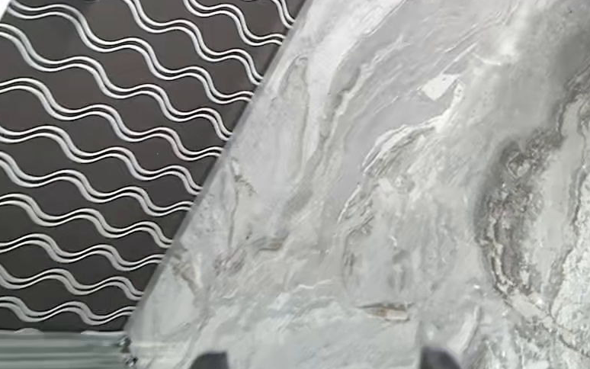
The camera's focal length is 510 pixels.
* **the point at 252,239 vs the point at 467,190 closest:** point at 467,190
* **farther object (the point at 277,323 | the point at 459,38):** point at 277,323
* **far object the point at 532,360 vs the point at 84,58:** point at 84,58
* **depth of the point at 261,36 (millimeters):** 635
